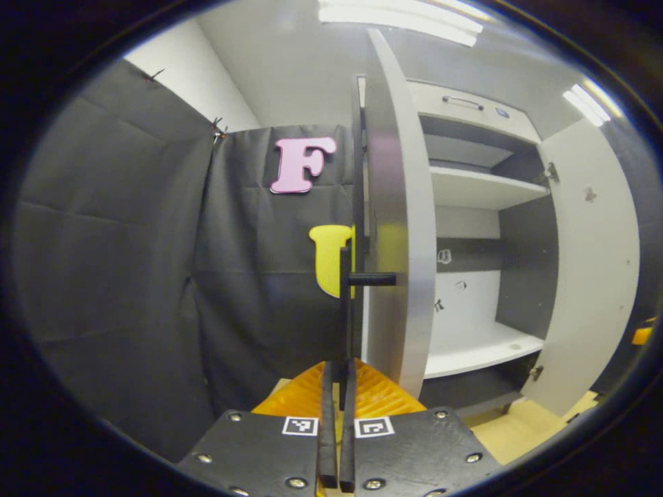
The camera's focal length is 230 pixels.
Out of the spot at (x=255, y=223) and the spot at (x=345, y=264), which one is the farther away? the spot at (x=255, y=223)
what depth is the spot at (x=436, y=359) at 37.7 centimeters
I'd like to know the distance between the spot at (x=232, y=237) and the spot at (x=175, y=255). 25.6 centimeters
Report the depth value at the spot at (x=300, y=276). 81.6 centimeters
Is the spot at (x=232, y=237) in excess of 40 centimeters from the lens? yes
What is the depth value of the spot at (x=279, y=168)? 83.3 centimeters
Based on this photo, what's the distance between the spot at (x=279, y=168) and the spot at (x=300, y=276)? 50.2 centimeters
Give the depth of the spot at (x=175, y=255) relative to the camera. 72.3 centimeters
